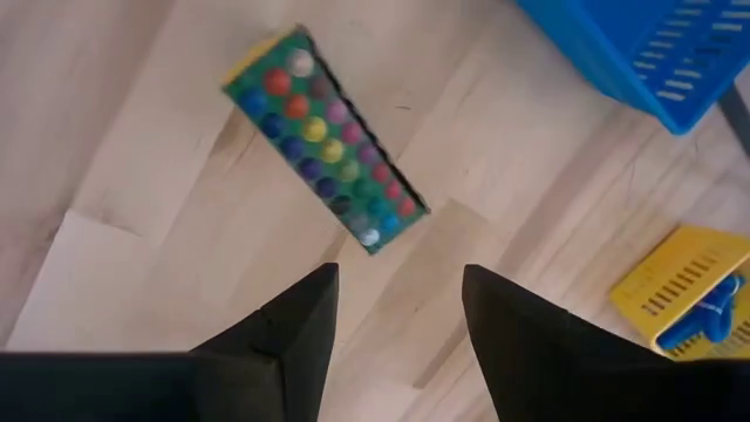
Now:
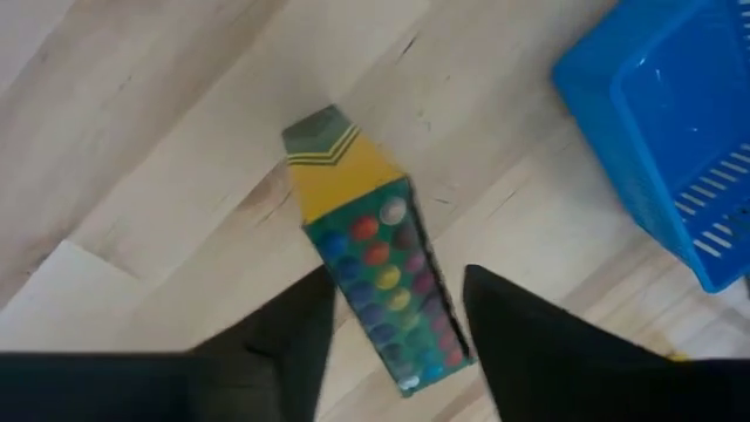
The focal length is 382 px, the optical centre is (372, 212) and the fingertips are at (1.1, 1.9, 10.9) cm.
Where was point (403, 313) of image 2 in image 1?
[341, 165]
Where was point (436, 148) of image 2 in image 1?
[382, 55]
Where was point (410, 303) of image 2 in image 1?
[345, 154]
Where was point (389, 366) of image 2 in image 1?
[344, 220]
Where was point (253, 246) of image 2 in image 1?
[237, 185]
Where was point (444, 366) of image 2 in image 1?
[399, 217]
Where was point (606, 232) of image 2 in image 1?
[576, 112]
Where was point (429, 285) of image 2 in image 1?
[359, 135]
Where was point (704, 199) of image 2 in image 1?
[663, 52]
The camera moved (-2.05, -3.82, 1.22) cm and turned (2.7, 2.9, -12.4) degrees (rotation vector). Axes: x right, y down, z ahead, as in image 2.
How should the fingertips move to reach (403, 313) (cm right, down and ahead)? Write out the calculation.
Match in image 1: (341, 165)
Lens distortion: small
Corrected for the turn = (341, 165) rotated by (-2.7, -2.9, 12.4) degrees = (331, 175)
Shift in y = 175 - 313 = -138 px
Pixels from centre = 175 - 212 = -37 px
Depth = (focal length · move down - pixels from centre · move ahead) / shift = (382 · (-3.82) - (-37) · 1.22) / (-138) = (-1459.24 - (-45.14)) / (-138) = -1414.1 / (-138) = 10.2 cm
Right of the camera = (x - centre x) · depth / focal length = (403 - 372) · 10.2 / 382 = 0.8 cm
Down from the camera = (y - centre y) · depth / focal length = (313 - 212) · 10.2 / 382 = 2.7 cm
Offset = (right, down, depth) - fingertips = (0.8, 2.7, 10.2) - (1.1, 1.9, 10.9) = (-0.3, 0.8, -0.7) cm
Between the fingers? yes
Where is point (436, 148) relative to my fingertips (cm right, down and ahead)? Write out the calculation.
Match in image 1: (382, 55)
Lens distortion: small
Corrected for the turn = (382, 55) rotated by (-2.7, -2.9, 12.4) degrees = (394, 79)
Shift in y = 79 - 148 = -69 px
Pixels from centre = 79 - 212 = -133 px
Depth = (focal length · move down - pixels from centre · move ahead) / shift = (382 · (-3.82) - (-133) · 1.22) / (-69) = (-1459.24 - (-162.26)) / (-69) = -1296.98 / (-69) = 18.8 cm
Right of the camera = (x - centre x) · depth / focal length = (436 - 372) · 18.8 / 382 = 3.1 cm
Down from the camera = (y - centre y) · depth / focal length = (148 - 212) · 18.8 / 382 = -3.1 cm
Offset = (right, down, depth) - fingertips = (3.1, -3.1, 18.8) - (1.1, 1.9, 10.9) = (2.0, -5.0, 7.9) cm
Between the fingers? no
